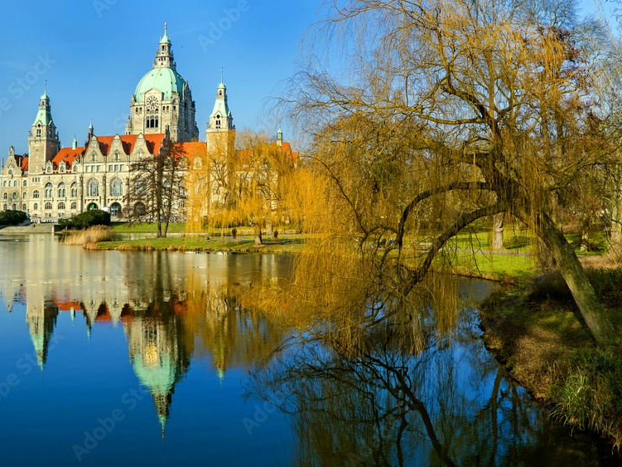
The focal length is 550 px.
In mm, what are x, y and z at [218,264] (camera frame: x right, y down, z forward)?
(-4454, 1473, 26426)

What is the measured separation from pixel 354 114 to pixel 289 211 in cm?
558

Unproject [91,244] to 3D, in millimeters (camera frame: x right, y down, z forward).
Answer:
(-15313, 751, 38698)

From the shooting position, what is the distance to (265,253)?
3136cm

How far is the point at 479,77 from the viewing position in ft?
25.2

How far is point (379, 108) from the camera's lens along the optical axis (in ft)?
25.6

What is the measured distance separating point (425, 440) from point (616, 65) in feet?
40.5

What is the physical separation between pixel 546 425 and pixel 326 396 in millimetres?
3028

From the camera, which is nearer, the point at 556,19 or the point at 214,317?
the point at 214,317

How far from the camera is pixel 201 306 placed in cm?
1495

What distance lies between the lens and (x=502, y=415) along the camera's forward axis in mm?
7353

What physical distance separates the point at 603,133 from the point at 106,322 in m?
11.1

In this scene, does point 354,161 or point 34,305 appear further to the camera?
point 34,305

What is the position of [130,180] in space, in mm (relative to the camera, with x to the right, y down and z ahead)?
(-18213, -5354, 55812)

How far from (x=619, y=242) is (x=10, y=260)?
27.6m

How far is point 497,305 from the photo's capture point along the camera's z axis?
1321 cm

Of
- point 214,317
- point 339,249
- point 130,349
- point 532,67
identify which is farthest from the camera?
point 214,317

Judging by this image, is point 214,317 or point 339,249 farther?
point 214,317

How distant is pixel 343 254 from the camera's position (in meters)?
8.91

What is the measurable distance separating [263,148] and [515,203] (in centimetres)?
2420

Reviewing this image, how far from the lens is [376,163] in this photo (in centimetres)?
808

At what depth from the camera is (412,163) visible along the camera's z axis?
818 centimetres

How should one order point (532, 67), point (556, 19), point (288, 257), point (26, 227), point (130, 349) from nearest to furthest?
point (532, 67)
point (130, 349)
point (556, 19)
point (288, 257)
point (26, 227)
